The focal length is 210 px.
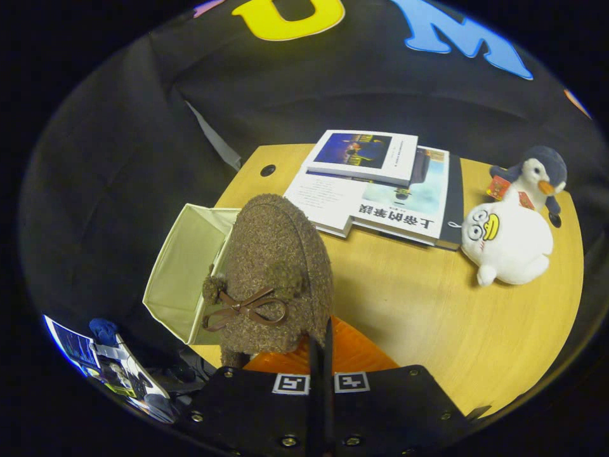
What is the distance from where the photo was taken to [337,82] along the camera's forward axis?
1.493 feet

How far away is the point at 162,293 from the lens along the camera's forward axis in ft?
1.193

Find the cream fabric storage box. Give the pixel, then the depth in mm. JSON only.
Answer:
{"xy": [182, 273], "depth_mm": 429}

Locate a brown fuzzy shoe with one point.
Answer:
[277, 273]

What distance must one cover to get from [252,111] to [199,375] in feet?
4.677

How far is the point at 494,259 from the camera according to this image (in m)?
0.229

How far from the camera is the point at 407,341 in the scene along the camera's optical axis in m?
0.283

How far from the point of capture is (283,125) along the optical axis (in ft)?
2.321

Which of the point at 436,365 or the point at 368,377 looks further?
the point at 436,365

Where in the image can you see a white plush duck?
(505, 241)

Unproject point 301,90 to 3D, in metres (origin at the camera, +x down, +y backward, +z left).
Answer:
(-0.508, -0.529, 0.024)

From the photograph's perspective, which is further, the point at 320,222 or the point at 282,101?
the point at 282,101

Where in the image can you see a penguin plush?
[537, 174]

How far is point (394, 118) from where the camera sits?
0.491 metres

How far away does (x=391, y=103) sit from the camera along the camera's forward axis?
17.64 inches

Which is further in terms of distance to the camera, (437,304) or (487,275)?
(437,304)

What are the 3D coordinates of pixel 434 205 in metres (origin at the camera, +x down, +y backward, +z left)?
(-0.051, -0.325, -0.236)

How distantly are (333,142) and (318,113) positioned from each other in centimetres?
23.0

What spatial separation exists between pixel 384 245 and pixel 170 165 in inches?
39.03

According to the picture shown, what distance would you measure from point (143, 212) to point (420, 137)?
114.4cm

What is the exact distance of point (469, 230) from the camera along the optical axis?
11.14 inches

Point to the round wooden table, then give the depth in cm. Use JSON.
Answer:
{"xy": [448, 317], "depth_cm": 27.5}
